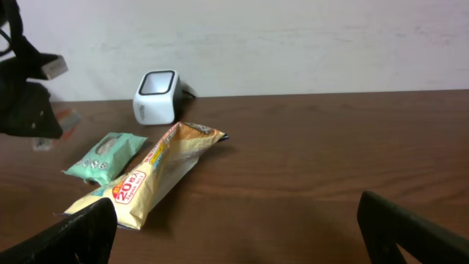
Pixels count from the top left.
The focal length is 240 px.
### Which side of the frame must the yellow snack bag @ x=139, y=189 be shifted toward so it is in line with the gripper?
right

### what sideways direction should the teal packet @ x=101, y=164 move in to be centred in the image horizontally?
right

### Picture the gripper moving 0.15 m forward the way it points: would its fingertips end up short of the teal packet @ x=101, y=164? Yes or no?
yes

